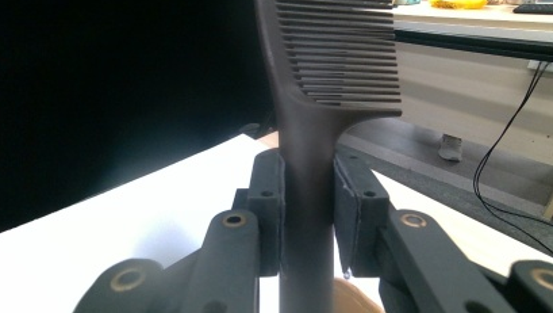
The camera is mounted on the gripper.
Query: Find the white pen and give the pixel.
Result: not found
